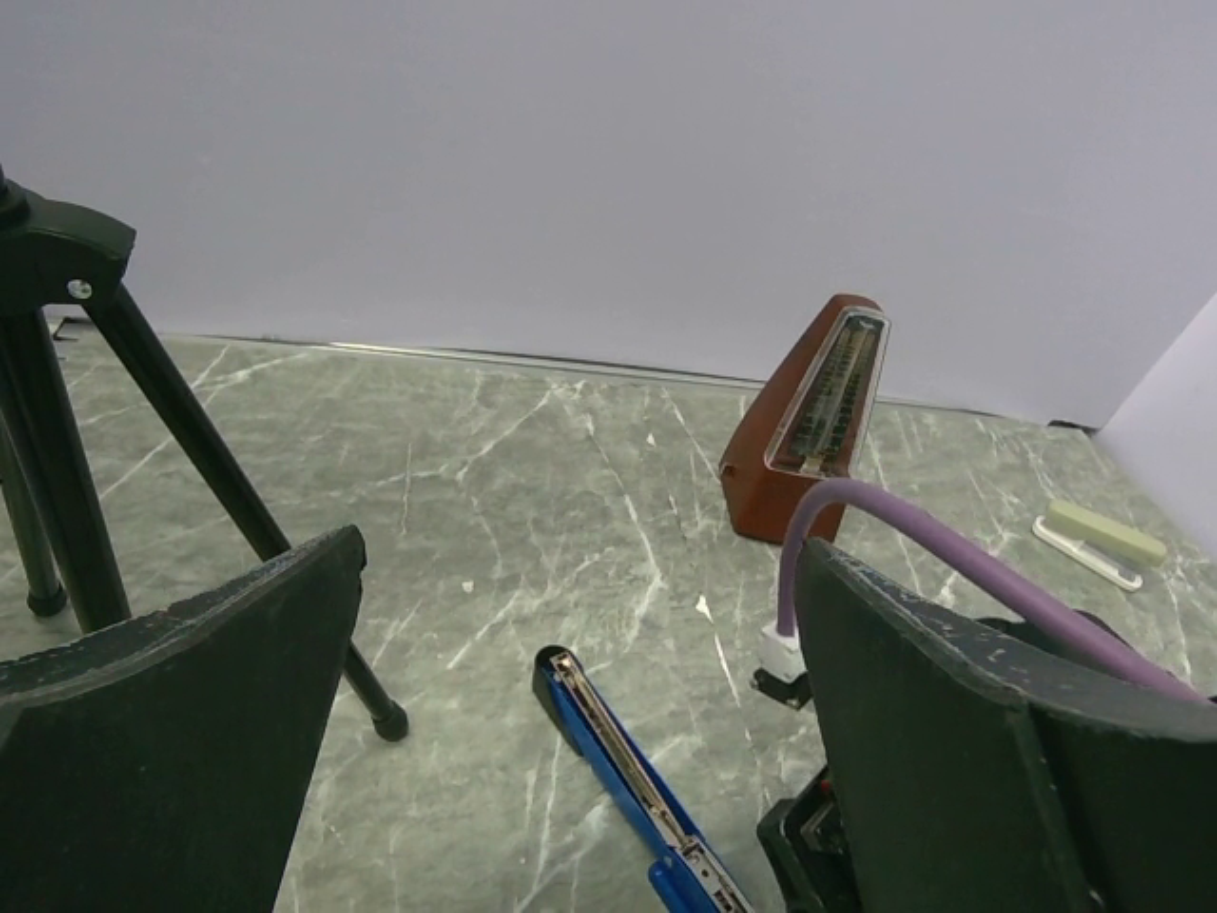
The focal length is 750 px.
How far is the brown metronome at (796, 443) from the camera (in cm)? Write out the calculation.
Real size ≈ 20.6 cm
Opposite edges: (734, 528), (887, 319)
Apparent size = √((887 − 734)² + (528 − 319)²) = 259 px
Distance = focal length × real size / apparent size = 750 × 20.6 / 259 = 59.7 cm
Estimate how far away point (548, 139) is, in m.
0.643
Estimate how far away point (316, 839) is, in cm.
38.3
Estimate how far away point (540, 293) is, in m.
0.741
